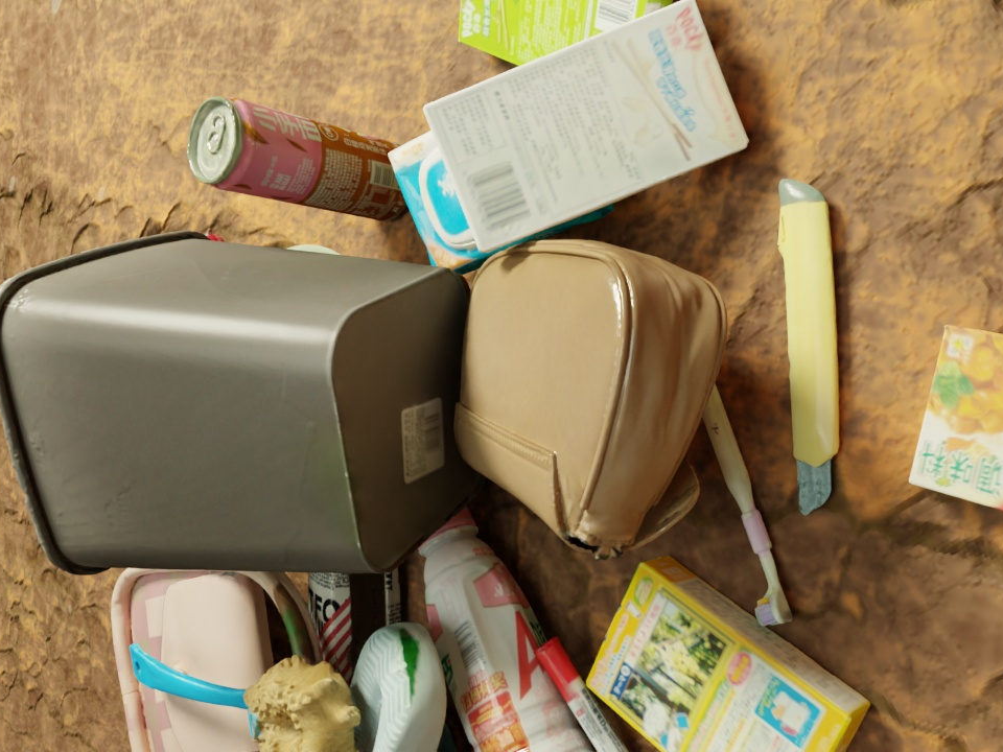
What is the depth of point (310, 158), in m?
0.618
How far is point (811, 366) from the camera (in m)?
0.487
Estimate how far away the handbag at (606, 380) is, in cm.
51.3
